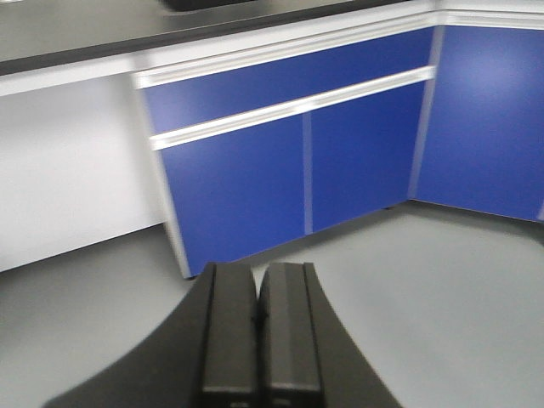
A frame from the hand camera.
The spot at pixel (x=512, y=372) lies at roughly 100 cm from the camera.
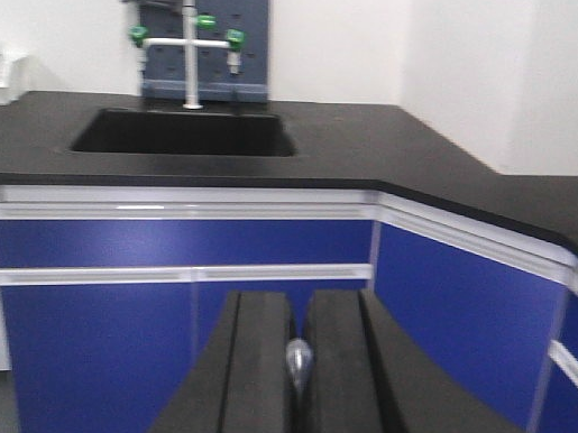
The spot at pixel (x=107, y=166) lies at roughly 109 cm from the camera.
